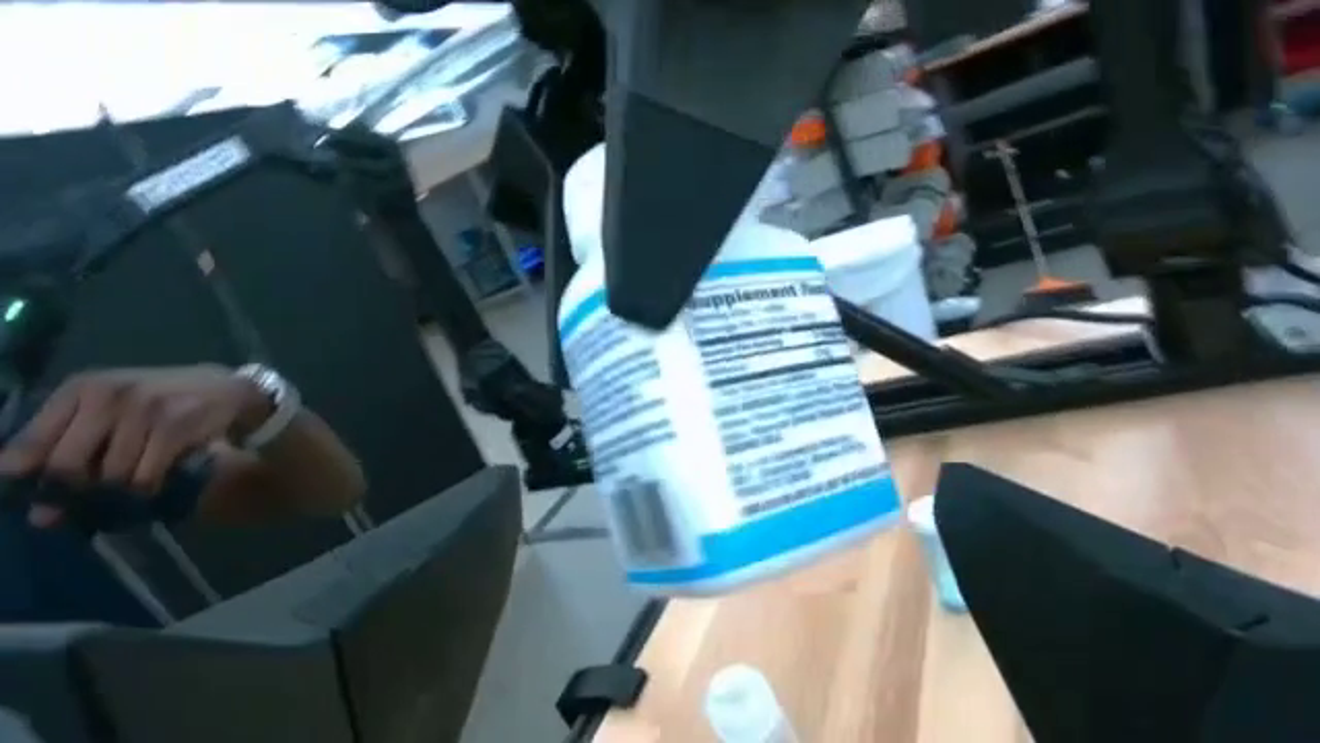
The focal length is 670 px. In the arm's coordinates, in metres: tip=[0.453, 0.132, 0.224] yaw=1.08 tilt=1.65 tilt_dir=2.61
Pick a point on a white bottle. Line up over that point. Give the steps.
White bottle: pixel (745, 481)
Spot straight below the gripper: (726, 487)
Offset right in the picture ≈ 0.003 m
Offset up in the picture ≈ -0.002 m
Picture right, in the arm's axes = (cos(yaw), sin(yaw)) = (cos(1.08), sin(1.08)) = (0.471, 0.882)
Picture up, in the arm's axes = (-sin(yaw), cos(yaw)) = (-0.882, 0.471)
Move = offset right × picture right + offset up × picture up = 0.003 × (0.471, 0.882) + (-0.002) × (-0.882, 0.471) = (0.003, 0.002) m
Goal = tip + move = (0.453, 0.132) + (0.003, 0.002) = (0.456, 0.134) m
Length of the move = √(0.003² + 0.002²) = 0.004 m
Lined up already (within 0.02 m)? 0.004 < 0.02, so yes
